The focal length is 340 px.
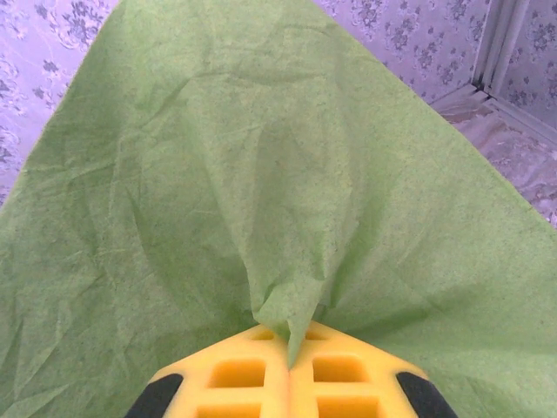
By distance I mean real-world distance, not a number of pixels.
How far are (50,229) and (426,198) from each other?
11.4 cm

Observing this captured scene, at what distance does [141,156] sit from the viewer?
11.0 centimetres

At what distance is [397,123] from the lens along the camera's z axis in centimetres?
10.7

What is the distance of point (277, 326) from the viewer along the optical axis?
75 mm

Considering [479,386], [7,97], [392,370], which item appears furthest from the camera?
[7,97]

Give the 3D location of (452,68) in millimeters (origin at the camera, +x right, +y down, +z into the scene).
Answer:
(329, -273, 654)

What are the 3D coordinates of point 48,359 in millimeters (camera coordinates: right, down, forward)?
(-66, 42, 96)

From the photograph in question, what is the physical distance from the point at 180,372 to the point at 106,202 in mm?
66

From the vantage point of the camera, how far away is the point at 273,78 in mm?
106

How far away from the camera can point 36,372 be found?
3.72 inches

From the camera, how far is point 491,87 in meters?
0.696

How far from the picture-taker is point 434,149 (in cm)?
10.5

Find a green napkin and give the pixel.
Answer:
(261, 174)

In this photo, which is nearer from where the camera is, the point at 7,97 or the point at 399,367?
the point at 399,367

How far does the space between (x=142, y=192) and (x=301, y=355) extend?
72 mm

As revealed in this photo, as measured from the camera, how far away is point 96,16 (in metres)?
0.363

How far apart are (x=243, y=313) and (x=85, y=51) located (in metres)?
0.404

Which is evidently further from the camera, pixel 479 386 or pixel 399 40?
pixel 399 40
